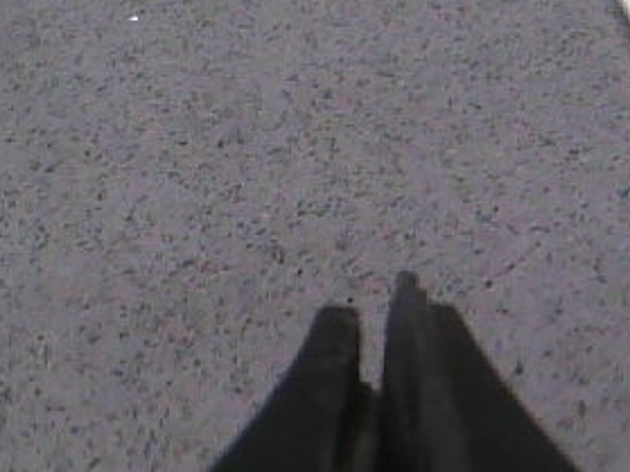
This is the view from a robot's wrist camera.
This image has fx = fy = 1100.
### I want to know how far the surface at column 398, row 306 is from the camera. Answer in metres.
The camera is 0.121 metres from the surface at column 398, row 306.

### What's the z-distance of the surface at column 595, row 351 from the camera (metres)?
The depth is 0.300 metres.

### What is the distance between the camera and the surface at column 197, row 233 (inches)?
I'd say 14.0 inches.

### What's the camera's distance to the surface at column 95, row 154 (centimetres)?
It's roughly 39.4 centimetres from the lens.

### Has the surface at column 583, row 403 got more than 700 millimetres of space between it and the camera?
no

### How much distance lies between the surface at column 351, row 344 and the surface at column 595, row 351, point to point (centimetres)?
Just about 20.2 centimetres.

